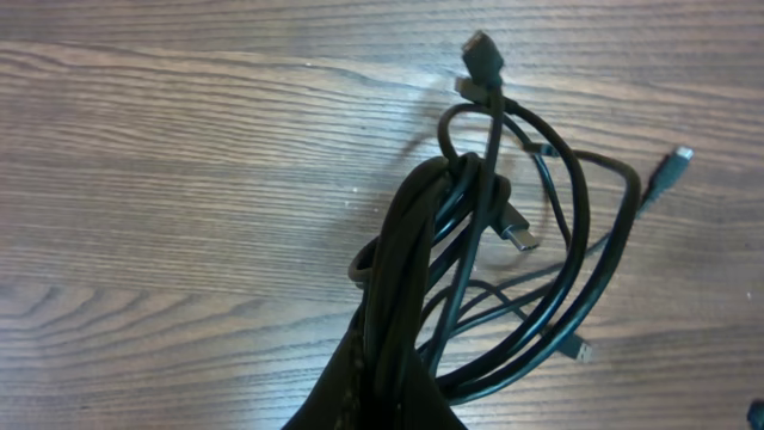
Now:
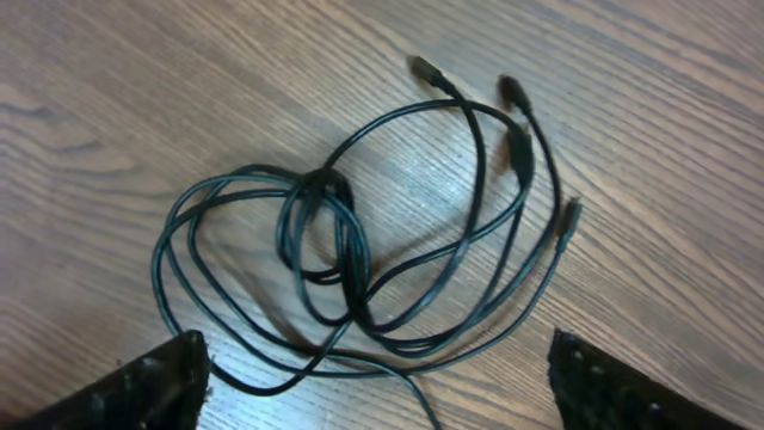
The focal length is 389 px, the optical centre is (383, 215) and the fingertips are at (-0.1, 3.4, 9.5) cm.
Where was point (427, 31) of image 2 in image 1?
[272, 33]
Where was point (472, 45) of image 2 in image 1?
[318, 22]
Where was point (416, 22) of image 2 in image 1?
[257, 30]
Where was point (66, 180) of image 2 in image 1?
[48, 334]
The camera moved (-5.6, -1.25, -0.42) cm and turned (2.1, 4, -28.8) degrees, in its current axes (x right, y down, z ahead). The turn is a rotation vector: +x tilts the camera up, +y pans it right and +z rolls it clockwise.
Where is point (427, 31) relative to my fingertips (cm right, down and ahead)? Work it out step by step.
Same point in image 1: (272, 33)
Lens distortion: small
With the camera's turn undone = (272, 33) rotated by (-2.1, -4, 28.8) degrees = (344, 10)
Parallax in x = 344 - 427 = -83 px
Pixels from centre = 344 - 383 = -39 px
Depth = (focal length * move right - pixels from centre * move ahead) / parallax = (389 * (-5.6) - (-39) * (-0.42)) / (-83) = (-2178.4 - 16.38) / (-83) = -2194.78 / (-83) = 26.4 cm
Right of the camera = (x - centre x) * depth / focal length = (427 - 383) * 26.4 / 389 = 3.0 cm
Down from the camera = (y - centre y) * depth / focal length = (31 - 215) * 26.4 / 389 = -12.5 cm
From the fingertips = (right, down, depth) - fingertips = (3.0, -12.5, 26.4) - (-0.1, 3.4, 9.5) = (3.1, -15.9, 16.9) cm
Between the fingers? no
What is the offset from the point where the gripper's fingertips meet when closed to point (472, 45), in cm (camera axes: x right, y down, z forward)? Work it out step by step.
Same point in image 1: (318, 22)
Lens distortion: small
With the camera's turn undone = (318, 22) rotated by (-2.1, -4, 28.8) degrees = (389, 24)
Parallax in x = 389 - 472 = -83 px
Pixels from centre = 389 - 383 = 6 px
Depth = (focal length * move right - pixels from centre * move ahead) / parallax = (389 * (-5.6) - 6 * (-0.42)) / (-83) = (-2178.4 - (-2.52)) / (-83) = -2175.88 / (-83) = 26.2 cm
Right of the camera = (x - centre x) * depth / focal length = (472 - 383) * 26.2 / 389 = 6.0 cm
Down from the camera = (y - centre y) * depth / focal length = (45 - 215) * 26.2 / 389 = -11.4 cm
From the fingertips = (right, down, depth) - fingertips = (6.0, -11.4, 26.2) - (-0.1, 3.4, 9.5) = (6.1, -14.8, 16.7) cm
Between the fingers? no
